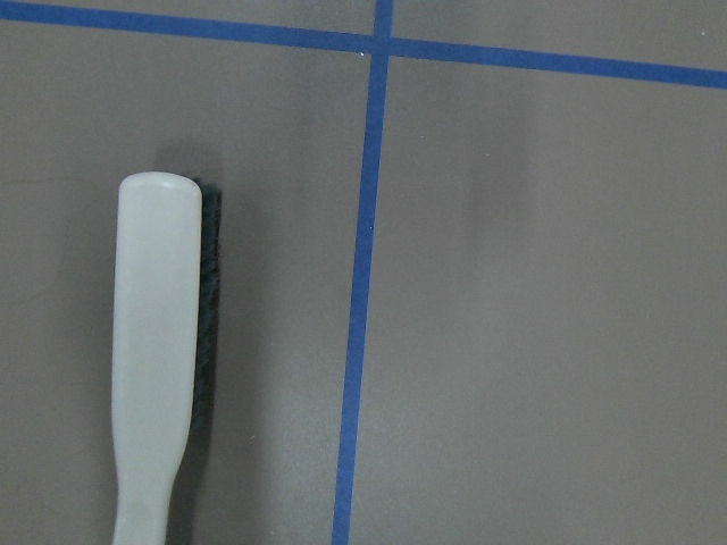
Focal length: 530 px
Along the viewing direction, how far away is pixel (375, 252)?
30.5 cm
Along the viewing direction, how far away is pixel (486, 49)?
29.9 cm
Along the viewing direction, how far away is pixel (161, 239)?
24.6 cm
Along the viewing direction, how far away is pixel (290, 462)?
31.2 cm
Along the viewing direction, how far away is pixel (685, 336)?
31.7 cm
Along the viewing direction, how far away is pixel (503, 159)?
30.4 cm
